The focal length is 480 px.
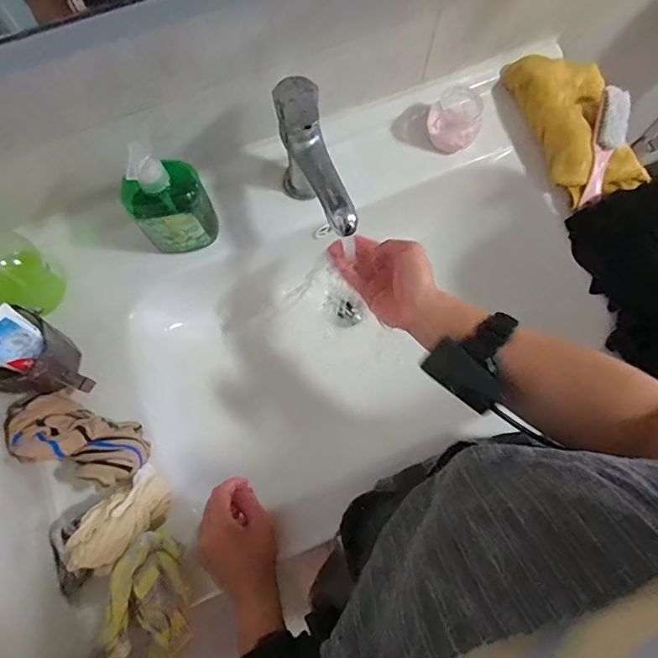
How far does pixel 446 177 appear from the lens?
24.85 inches

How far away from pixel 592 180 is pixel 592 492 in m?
0.489

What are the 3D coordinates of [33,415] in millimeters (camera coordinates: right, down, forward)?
(-299, 87, 486)

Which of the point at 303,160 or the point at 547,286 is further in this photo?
the point at 547,286

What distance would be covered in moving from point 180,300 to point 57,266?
14.9 centimetres

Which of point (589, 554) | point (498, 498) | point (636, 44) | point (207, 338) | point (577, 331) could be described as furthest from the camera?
point (636, 44)

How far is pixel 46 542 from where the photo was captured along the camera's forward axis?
1.578 feet

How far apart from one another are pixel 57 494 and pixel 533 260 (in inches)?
24.64

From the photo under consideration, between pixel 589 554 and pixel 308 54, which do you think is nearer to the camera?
pixel 589 554

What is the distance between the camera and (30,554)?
1.484 feet

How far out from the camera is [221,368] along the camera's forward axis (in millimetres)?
657

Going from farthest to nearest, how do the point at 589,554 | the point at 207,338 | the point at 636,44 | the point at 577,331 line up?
the point at 636,44
the point at 207,338
the point at 577,331
the point at 589,554

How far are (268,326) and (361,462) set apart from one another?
0.230 metres

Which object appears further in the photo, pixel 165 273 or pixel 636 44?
pixel 636 44

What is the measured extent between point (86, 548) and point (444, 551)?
36.9 centimetres

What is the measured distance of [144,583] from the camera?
45.0 centimetres

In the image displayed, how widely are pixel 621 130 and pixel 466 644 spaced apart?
24.50 inches

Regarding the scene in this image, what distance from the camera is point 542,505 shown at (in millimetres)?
243

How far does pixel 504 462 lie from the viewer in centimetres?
30.4

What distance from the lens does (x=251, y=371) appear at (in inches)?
26.44

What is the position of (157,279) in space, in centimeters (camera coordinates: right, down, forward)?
(-22.5, -6.4, 62.8)

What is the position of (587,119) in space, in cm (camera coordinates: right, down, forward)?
(32.7, -26.5, 60.6)

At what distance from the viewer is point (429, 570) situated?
0.243 metres
